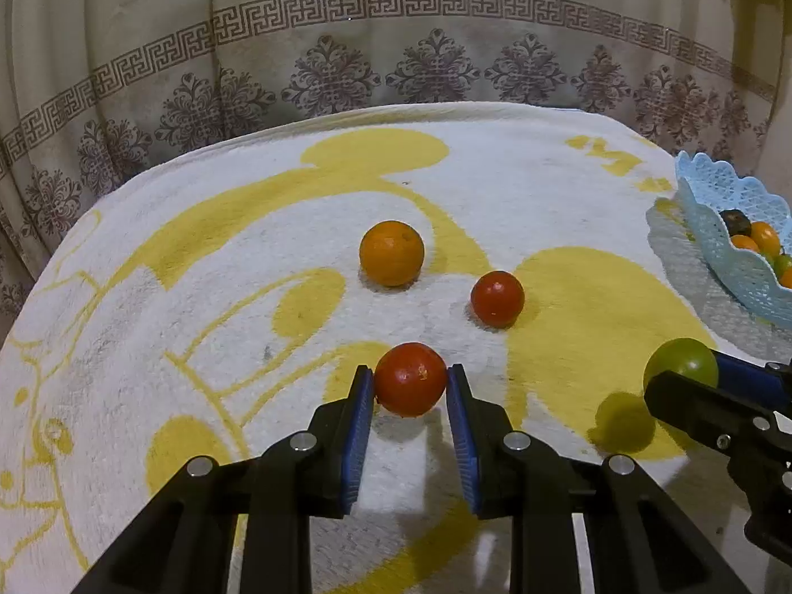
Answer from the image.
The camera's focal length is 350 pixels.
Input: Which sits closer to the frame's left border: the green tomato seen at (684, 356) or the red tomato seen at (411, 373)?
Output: the red tomato
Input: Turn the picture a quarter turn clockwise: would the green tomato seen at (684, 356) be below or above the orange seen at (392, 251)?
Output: below
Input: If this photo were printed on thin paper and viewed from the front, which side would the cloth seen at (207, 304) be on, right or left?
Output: left
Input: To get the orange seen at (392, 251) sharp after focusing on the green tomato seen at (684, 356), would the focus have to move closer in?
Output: no
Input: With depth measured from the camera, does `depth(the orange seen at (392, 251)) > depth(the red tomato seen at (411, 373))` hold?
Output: yes
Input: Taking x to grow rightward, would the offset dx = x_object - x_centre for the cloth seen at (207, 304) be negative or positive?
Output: negative
